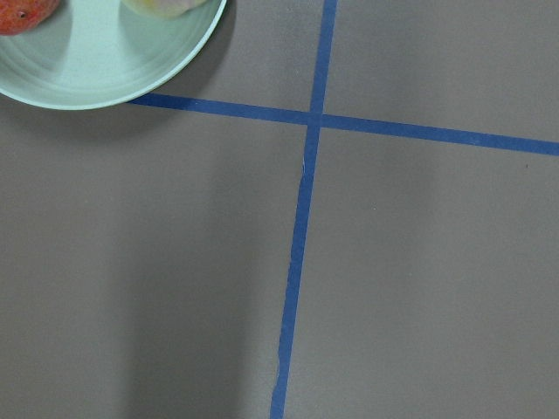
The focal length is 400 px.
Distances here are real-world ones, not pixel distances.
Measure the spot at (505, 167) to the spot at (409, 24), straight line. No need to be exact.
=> Best guess: 0.13 m.
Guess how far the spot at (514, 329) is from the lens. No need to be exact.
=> The camera is 0.31 m from the spot at (514, 329).
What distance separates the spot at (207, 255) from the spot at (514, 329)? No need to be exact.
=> I get 0.24 m.
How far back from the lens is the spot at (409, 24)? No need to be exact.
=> Somewhere near 0.31 m.
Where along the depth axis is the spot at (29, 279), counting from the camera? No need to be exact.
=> 0.31 m.
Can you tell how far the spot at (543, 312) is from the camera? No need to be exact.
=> I'd say 0.31 m.
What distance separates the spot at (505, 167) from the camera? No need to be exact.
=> That's 0.31 m.
